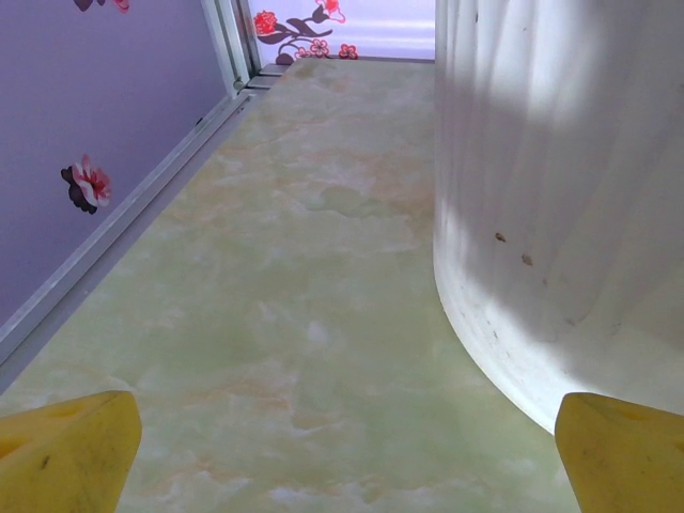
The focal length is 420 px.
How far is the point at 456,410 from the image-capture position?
0.17 metres

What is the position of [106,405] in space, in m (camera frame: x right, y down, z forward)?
(-0.048, 0.030, 0.084)

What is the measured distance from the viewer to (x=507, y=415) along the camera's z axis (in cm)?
16.8

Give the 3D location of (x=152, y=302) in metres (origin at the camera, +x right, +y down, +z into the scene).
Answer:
(-0.101, 0.025, 0.224)

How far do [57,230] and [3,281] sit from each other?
0.05 meters

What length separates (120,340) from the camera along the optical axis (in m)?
0.21

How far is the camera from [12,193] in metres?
0.27

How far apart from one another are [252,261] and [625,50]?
19.8 centimetres

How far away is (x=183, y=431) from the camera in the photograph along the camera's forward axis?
0.573 feet

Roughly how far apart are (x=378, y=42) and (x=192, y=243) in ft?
0.96

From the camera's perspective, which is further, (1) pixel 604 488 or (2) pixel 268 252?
(2) pixel 268 252

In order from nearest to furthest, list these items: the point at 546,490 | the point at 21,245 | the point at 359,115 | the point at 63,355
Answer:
the point at 546,490, the point at 63,355, the point at 21,245, the point at 359,115

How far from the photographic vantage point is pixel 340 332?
0.660 feet

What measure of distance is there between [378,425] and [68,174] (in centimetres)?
28.5

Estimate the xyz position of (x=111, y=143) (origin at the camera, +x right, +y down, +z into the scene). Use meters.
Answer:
(-0.186, -0.091, 0.337)

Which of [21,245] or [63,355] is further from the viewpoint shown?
[21,245]

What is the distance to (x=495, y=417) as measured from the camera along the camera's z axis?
0.17 meters

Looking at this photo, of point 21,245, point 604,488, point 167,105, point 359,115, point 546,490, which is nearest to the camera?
point 604,488

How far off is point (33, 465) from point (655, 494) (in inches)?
3.92

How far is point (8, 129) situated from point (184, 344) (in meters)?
0.19

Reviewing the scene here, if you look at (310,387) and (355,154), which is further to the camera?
(355,154)

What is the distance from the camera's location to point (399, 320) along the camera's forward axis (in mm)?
204

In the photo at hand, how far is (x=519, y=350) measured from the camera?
0.14 meters
